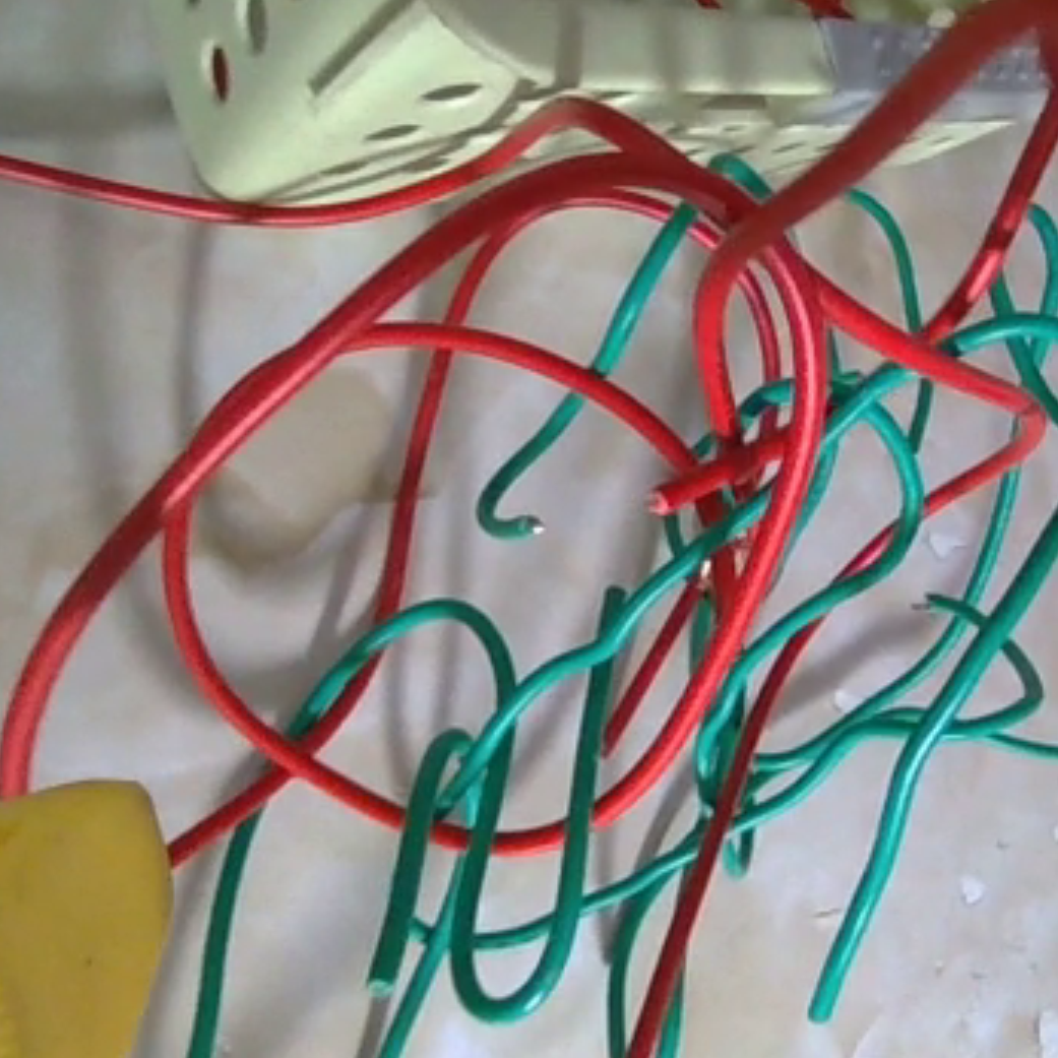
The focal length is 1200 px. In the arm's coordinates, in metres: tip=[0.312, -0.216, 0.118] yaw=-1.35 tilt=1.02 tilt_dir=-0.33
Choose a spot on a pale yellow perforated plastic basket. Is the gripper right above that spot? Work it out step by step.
Pale yellow perforated plastic basket: pixel (397, 1)
Spot straight below the gripper: (205, 855)
Error right in the image ≈ -0.019 m, after correcting for the viewing angle (in raw pixels, the point is right of the landing spot)
Error up in the image ≈ 0.087 m
Image right, in the arm's axes = (cos(yaw), sin(yaw)) = (cos(-1.35), sin(-1.35)) = (0.219, -0.976)
Image up, in the arm's axes = (-sin(yaw), cos(yaw)) = (0.976, 0.219)
Move = error right × image right + error up × image up = -0.019 × (0.219, -0.976) + 0.087 × (0.976, 0.219) = (0.081, 0.038) m
New position = tip + move = (0.312, -0.216) + (0.081, 0.038) = (0.393, -0.178) m
Distance to move = √(0.081² + 0.038²) = 0.089 m
Lined up (within 0.02 m)? 0.089 ≥ 0.02, so no
